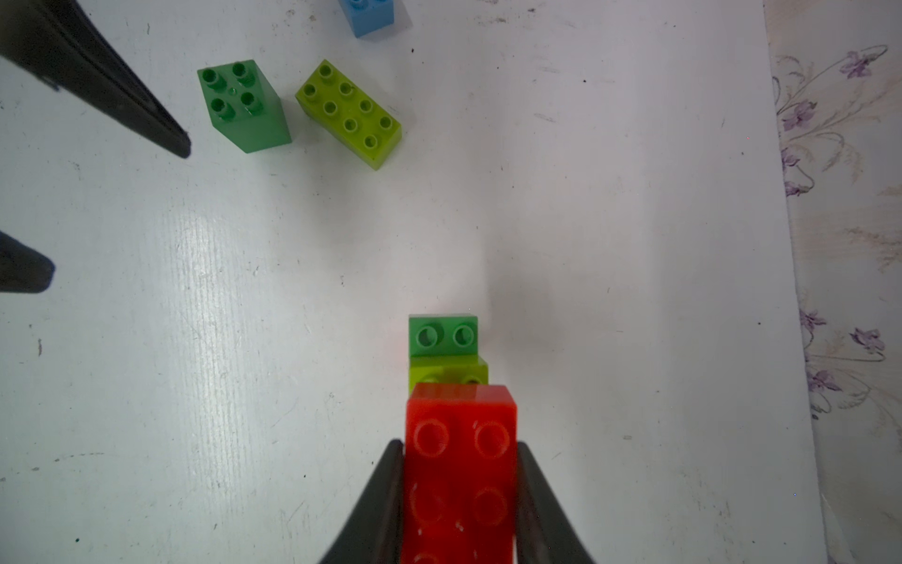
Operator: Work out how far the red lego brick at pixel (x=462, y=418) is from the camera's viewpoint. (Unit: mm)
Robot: 87 mm
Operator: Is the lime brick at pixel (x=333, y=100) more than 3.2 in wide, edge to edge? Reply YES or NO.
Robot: NO
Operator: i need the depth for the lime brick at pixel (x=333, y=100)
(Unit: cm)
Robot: 21.2 cm
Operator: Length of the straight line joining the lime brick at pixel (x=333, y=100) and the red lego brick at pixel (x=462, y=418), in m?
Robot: 0.210 m
